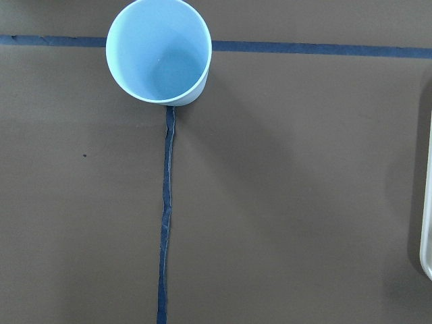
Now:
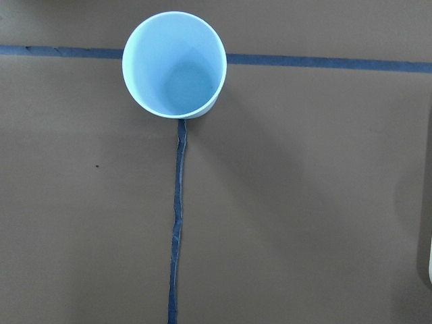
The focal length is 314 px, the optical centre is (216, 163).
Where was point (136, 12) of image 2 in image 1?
out of view
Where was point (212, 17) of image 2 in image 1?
out of view
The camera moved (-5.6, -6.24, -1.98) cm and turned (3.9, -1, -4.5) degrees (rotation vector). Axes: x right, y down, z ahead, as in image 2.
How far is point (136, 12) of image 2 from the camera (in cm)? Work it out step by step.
In image 1: out of view, so can't triangulate
Depth: about 34.9 cm
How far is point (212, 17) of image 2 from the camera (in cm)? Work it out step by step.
In image 1: out of view, so can't triangulate
Depth: about 34.3 cm
